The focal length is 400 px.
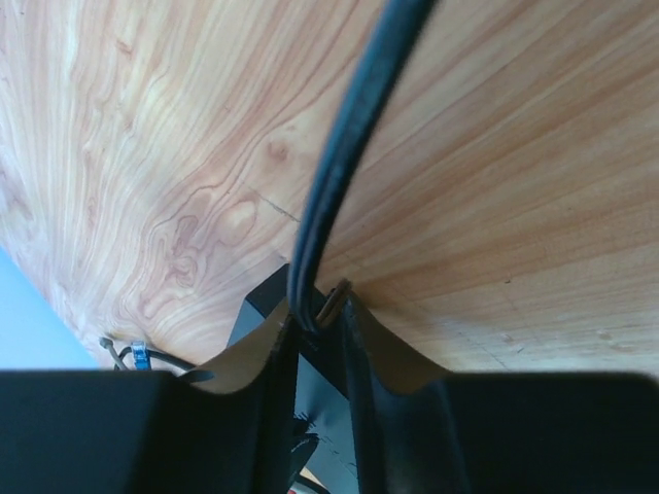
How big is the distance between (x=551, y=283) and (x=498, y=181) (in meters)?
0.029

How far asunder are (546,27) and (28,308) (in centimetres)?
98.9

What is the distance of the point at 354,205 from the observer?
125 millimetres

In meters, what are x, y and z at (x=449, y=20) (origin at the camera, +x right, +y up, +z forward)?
(0.025, 0.046, 0.081)

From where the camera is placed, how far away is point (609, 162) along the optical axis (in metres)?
0.076

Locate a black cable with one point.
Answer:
(345, 154)

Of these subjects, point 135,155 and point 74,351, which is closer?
point 135,155

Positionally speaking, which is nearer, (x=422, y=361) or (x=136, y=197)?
(x=422, y=361)

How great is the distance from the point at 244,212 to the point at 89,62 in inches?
4.09

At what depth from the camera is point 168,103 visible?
0.521ft

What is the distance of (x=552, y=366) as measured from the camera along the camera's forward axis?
0.110 meters

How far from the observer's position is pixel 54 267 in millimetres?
523

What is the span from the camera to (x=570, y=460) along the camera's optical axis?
0.098ft

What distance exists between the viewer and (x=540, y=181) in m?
0.086

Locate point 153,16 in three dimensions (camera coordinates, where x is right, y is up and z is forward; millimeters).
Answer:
(-59, 79, 137)

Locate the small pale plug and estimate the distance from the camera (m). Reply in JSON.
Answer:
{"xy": [332, 301], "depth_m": 0.145}

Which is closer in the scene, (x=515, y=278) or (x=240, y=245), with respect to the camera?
(x=515, y=278)

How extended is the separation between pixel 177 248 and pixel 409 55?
0.181 metres

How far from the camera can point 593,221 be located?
8.4cm
